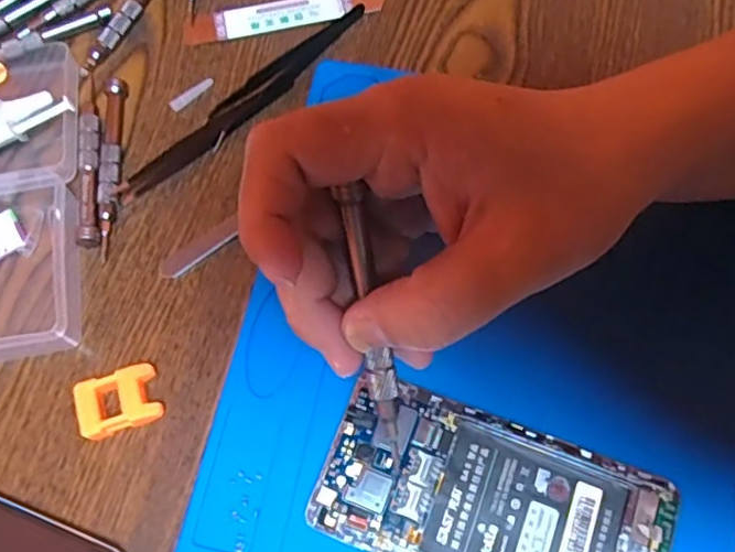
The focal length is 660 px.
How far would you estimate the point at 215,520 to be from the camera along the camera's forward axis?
27.7 centimetres

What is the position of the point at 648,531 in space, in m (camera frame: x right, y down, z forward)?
(0.114, 0.103, 0.266)

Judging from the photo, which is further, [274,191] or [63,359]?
[63,359]

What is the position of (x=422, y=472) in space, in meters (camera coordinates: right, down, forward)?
(0.023, 0.082, 0.274)

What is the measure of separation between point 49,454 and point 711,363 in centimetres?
30.2

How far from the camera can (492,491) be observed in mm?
274

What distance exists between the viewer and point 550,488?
10.77 inches

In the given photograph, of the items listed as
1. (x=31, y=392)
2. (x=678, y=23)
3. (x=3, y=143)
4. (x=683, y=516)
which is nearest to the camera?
(x=683, y=516)

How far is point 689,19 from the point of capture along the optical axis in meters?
0.376

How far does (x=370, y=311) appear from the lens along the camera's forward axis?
0.630 feet

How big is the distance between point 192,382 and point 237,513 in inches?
2.45

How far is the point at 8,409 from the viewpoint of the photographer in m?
0.299

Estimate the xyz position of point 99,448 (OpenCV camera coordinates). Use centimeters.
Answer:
(-11.9, 7.7, 29.1)

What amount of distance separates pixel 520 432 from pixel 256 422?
11.5 centimetres

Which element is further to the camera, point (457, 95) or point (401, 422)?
point (401, 422)

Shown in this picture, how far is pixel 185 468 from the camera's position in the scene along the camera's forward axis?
0.287m

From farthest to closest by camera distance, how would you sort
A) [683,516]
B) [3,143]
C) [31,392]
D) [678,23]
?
[678,23] > [3,143] > [31,392] > [683,516]

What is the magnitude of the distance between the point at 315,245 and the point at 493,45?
22.3cm

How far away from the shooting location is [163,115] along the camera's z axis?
0.359 metres

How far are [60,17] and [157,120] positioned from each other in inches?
3.62

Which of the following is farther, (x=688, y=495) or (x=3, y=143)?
(x=3, y=143)

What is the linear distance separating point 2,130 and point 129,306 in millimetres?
114

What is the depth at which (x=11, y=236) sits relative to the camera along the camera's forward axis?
0.328m
